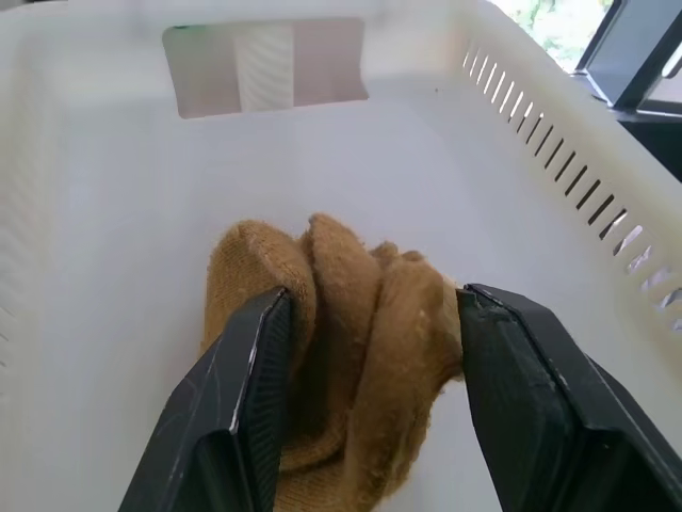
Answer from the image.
* **pixel column 512, row 330 depth from viewpoint:** 7.4 centimeters
* **depth of pixel column 623, row 207:** 17.9 centimeters
* **the mustard sock at column 341, row 341 distance to camera:** 9.7 centimeters
* **pixel column 223, row 291 depth:** 11.2 centimeters
* **pixel column 74, row 164 depth value:** 19.6 centimeters
